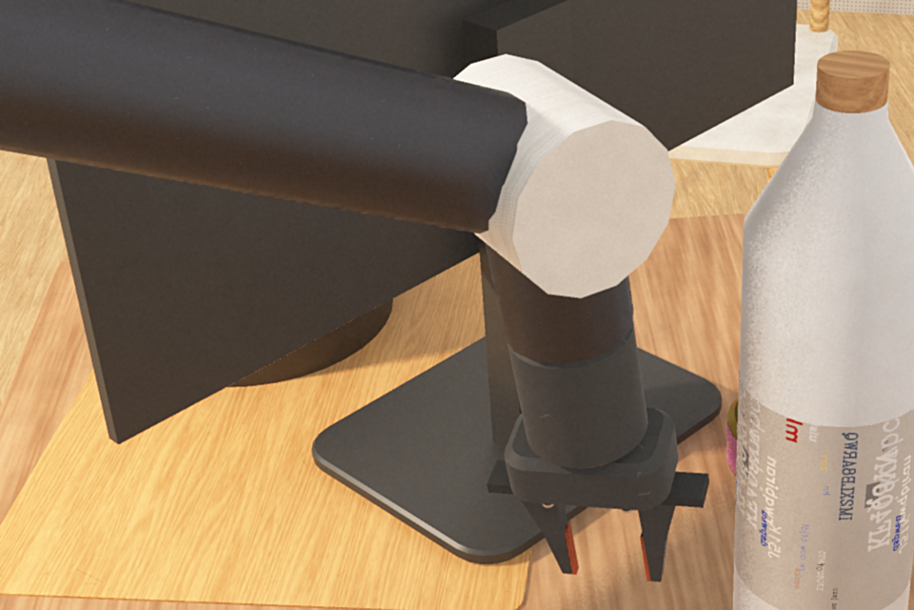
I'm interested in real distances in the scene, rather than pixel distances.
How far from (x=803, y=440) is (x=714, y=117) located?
34.3cm

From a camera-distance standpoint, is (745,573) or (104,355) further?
(745,573)

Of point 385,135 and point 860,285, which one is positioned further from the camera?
point 860,285

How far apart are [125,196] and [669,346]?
0.46 meters

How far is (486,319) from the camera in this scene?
0.92 m

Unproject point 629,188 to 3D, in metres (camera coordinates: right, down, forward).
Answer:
(0.062, -0.042, 0.566)

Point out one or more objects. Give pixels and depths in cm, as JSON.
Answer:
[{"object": "bottle", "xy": [829, 361], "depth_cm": 69.7}]

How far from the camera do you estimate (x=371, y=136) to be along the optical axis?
521mm

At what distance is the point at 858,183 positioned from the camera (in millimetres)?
670

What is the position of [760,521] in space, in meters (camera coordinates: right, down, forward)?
(0.146, 0.104, 0.766)

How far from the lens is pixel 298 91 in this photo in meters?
0.51

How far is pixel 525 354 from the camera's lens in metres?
0.62

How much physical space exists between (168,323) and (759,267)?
0.914 feet

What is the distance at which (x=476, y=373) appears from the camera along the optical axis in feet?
3.38

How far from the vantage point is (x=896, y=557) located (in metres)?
0.76

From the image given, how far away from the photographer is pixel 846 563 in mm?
754

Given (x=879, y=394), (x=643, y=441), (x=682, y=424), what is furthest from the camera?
(x=682, y=424)

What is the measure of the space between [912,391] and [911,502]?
69 millimetres
